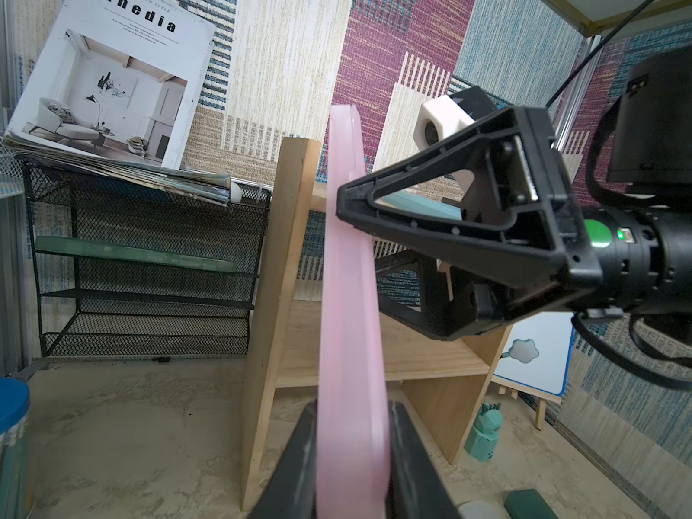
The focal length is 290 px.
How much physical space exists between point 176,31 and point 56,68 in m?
0.171

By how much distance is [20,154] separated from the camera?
13.73 inches

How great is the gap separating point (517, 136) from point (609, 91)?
37.64 inches

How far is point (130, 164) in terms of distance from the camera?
37.6 centimetres

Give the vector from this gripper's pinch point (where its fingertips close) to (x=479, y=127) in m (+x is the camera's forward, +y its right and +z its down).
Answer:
(0.022, 0.052, -0.100)

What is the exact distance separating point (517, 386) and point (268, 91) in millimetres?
842

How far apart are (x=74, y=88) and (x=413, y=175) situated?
52.7 centimetres

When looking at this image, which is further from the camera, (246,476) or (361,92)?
(361,92)

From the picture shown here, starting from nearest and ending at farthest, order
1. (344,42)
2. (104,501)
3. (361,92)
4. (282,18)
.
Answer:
1. (104,501)
2. (282,18)
3. (344,42)
4. (361,92)

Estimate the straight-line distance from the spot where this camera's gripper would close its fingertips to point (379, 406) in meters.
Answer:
0.031

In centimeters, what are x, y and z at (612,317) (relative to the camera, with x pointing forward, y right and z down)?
(12.9, 12.3, 2.5)

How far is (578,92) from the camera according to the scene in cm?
78.9

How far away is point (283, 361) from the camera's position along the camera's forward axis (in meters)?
0.394

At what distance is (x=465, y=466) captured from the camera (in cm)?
56.5

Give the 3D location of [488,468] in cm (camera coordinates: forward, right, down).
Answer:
(57.3, 28.4, 38.6)

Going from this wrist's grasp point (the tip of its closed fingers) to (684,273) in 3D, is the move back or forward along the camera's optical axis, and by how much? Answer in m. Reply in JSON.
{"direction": "forward", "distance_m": 0.023}

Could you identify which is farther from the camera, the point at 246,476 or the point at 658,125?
the point at 246,476

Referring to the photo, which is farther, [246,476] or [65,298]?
[65,298]

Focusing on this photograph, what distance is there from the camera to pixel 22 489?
1.012ft

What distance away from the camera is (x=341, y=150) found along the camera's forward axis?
12.7cm

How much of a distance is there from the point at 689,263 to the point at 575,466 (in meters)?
0.744

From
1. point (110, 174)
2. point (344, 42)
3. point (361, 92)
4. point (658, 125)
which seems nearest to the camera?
point (658, 125)

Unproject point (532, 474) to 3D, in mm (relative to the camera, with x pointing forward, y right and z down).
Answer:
(581, 378, 406)

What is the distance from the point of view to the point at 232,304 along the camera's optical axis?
66.9cm

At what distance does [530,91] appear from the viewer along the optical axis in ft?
2.494

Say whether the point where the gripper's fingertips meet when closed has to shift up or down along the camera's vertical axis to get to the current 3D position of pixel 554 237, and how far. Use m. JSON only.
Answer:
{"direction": "up", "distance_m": 0.056}

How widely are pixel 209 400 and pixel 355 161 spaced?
0.612 m
